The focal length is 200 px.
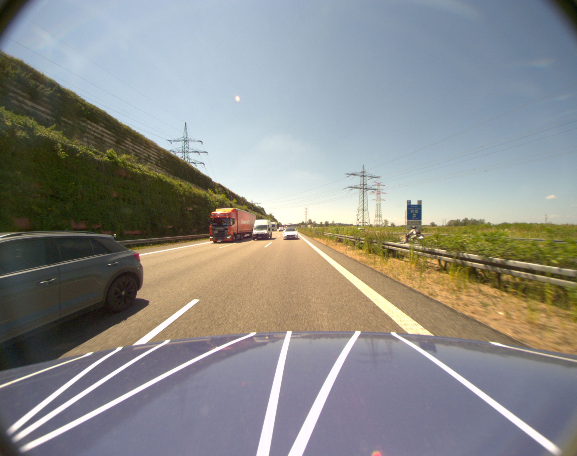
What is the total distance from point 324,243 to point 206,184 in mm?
47436

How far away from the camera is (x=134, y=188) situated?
873 inches

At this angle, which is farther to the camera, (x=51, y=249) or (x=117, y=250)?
(x=117, y=250)

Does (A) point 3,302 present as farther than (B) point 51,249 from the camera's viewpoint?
No

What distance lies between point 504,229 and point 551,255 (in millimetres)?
31345

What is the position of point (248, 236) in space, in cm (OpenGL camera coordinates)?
(-626, -91, -3050)

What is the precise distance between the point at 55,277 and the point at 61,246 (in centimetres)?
54

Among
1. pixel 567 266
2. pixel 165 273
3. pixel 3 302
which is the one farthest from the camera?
pixel 165 273

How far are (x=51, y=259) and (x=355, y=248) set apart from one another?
1246 cm

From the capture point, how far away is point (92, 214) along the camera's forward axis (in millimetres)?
16869

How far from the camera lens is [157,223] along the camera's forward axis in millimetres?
24037

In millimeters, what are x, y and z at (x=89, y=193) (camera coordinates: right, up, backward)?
(-16816, 3116, -17004)

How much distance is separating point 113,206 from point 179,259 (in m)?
13.7

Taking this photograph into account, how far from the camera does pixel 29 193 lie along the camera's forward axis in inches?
502

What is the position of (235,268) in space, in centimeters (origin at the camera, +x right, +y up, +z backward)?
(-222, -158, -833)

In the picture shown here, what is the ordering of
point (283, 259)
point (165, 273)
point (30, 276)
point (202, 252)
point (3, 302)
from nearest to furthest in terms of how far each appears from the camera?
point (3, 302) → point (30, 276) → point (165, 273) → point (283, 259) → point (202, 252)

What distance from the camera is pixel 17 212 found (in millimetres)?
12290

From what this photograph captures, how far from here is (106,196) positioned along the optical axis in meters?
18.6

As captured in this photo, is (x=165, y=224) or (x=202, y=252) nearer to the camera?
(x=202, y=252)

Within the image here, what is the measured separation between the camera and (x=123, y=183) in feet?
68.6

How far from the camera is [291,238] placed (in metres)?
24.8

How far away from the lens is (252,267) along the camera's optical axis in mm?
8461

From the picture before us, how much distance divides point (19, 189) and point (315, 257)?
59.1 feet
